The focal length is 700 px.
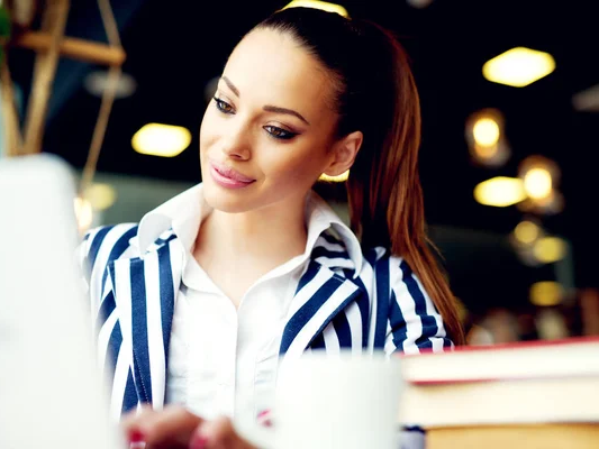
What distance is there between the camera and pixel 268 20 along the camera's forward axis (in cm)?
131

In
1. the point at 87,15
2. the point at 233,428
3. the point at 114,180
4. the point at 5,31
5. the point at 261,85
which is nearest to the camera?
the point at 233,428

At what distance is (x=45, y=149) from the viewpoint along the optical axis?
223 inches

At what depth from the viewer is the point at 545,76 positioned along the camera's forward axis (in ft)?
15.2

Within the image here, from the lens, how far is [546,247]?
10275 millimetres

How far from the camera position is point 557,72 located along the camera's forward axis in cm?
459

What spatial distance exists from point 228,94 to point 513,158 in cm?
552

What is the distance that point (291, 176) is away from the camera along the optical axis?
4.01ft

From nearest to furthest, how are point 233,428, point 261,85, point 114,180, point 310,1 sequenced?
point 233,428 < point 261,85 < point 310,1 < point 114,180

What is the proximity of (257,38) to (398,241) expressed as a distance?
46 cm

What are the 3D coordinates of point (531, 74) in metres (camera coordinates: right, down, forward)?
(1.50, -0.97, 4.57)

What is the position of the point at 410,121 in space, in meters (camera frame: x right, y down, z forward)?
(0.23, -0.21, 1.42)

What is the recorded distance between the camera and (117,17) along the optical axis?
3825 millimetres

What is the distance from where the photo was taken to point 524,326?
787 centimetres

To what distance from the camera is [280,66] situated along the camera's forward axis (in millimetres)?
1185

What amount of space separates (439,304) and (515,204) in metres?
7.23

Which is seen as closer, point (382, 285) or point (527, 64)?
point (382, 285)

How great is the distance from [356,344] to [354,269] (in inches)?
6.4

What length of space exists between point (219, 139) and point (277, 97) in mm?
119

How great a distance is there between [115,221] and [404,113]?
5747mm

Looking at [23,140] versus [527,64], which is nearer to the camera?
[23,140]

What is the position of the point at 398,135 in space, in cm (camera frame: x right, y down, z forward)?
(20, -18, 142)
